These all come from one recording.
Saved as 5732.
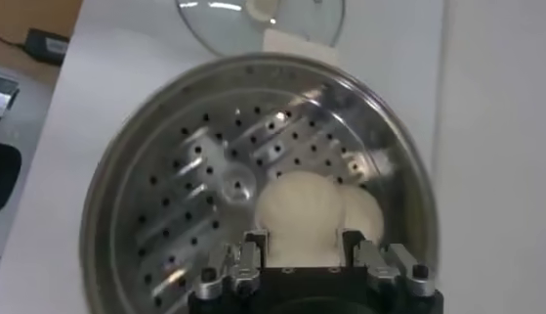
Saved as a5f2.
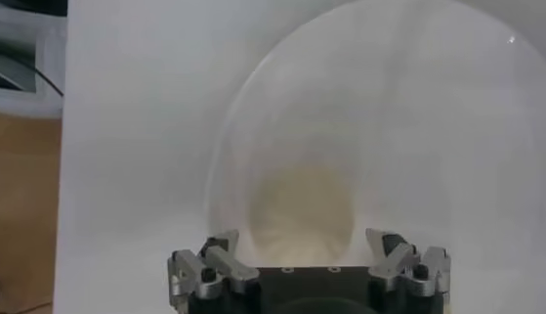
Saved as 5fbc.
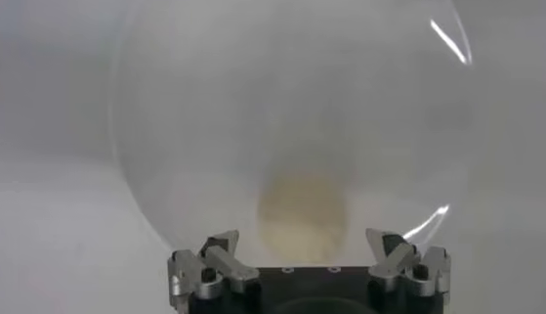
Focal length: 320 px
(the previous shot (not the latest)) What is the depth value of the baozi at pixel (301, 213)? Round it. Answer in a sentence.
The depth of the baozi at pixel (301, 213) is 25 centimeters.
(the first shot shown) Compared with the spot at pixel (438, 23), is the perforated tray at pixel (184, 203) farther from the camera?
no
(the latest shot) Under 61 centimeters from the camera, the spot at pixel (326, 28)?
yes
